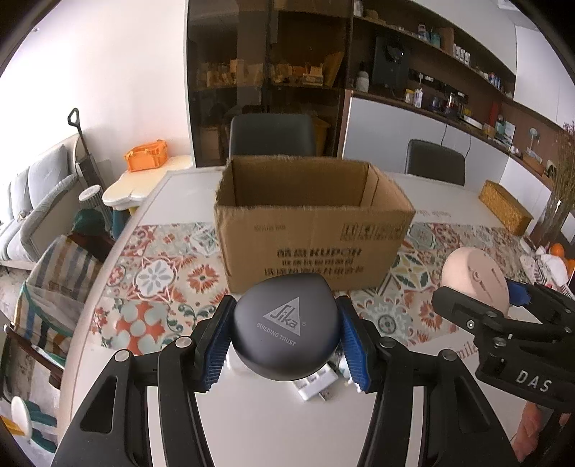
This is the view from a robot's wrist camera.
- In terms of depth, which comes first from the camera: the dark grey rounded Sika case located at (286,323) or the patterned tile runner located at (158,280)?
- the dark grey rounded Sika case
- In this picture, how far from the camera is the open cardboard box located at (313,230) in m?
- approximately 0.237 m
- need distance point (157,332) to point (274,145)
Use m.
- approximately 0.863 m
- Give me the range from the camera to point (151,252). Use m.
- approximately 0.374 m
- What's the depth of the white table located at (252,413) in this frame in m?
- approximately 0.196 m
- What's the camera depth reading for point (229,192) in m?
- approximately 0.302 m
